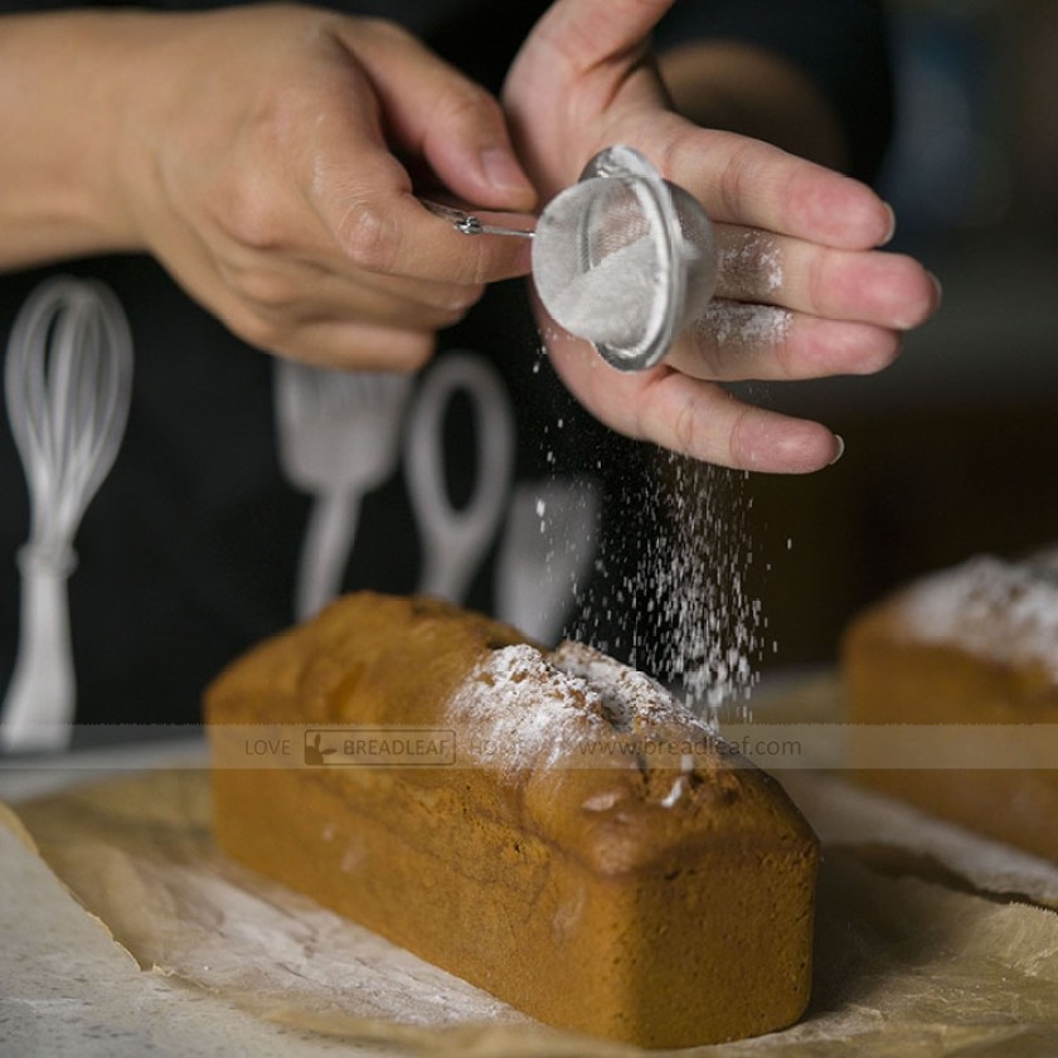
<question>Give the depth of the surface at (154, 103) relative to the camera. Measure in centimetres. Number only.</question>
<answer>63.2</answer>
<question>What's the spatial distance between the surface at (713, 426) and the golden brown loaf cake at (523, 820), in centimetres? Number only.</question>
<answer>10.2</answer>
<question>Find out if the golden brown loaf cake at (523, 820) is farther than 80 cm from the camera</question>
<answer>nope</answer>
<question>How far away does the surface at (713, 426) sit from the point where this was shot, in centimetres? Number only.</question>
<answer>56.1</answer>
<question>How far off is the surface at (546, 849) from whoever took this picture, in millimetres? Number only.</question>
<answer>542</answer>
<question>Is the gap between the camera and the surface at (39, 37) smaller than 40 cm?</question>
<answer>nope</answer>
